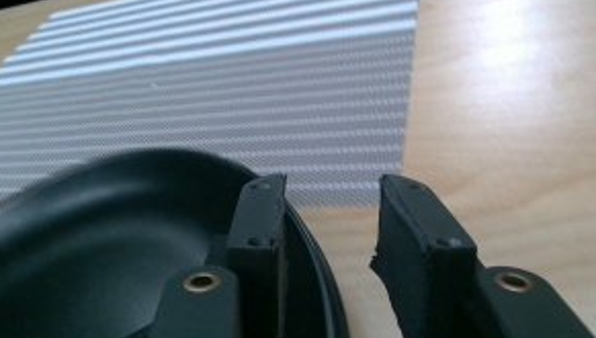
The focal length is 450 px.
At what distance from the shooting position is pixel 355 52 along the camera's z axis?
30.5 centimetres

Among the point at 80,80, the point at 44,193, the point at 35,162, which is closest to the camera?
the point at 44,193

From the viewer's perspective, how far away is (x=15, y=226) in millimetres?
214

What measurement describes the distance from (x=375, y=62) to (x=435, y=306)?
0.236m

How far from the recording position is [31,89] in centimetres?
42.2

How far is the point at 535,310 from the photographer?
0.065m

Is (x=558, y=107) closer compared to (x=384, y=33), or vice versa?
(x=558, y=107)

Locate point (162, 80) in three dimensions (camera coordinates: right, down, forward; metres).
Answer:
(-0.108, -0.070, 0.357)

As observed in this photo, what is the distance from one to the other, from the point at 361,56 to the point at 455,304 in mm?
246

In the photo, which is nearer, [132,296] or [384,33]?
[132,296]

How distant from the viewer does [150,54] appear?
39.6cm

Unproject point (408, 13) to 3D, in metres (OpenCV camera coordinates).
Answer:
(0.078, -0.110, 0.319)

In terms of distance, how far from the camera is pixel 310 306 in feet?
0.417

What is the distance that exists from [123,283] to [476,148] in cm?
17.9

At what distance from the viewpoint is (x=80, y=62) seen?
430 millimetres

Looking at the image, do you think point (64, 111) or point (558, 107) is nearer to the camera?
point (558, 107)

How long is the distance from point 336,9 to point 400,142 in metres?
0.164

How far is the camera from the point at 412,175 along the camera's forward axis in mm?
219

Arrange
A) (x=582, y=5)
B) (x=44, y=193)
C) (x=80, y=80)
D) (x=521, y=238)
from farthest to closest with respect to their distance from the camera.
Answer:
(x=80, y=80)
(x=582, y=5)
(x=44, y=193)
(x=521, y=238)

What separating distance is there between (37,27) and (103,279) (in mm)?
462

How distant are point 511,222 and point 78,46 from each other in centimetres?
44.2

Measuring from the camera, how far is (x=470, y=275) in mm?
74

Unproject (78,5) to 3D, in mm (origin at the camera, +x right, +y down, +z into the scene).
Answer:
(-270, -202, 552)
